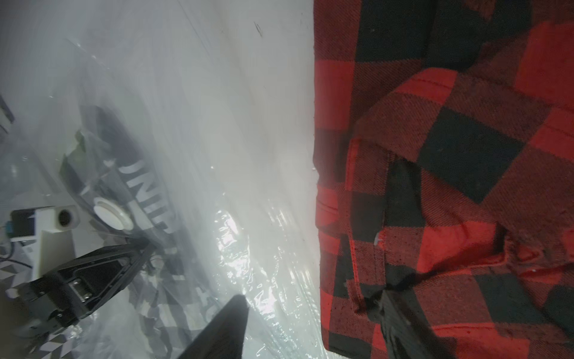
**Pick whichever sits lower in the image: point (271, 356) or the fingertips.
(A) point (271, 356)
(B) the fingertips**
(A)

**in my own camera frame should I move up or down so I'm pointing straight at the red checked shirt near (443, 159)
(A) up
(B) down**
(A)

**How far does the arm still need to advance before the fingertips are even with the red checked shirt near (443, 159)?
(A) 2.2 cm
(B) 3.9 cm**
(B)

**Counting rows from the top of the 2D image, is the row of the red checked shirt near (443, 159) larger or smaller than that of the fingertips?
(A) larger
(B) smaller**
(B)

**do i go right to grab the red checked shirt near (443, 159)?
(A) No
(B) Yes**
(B)

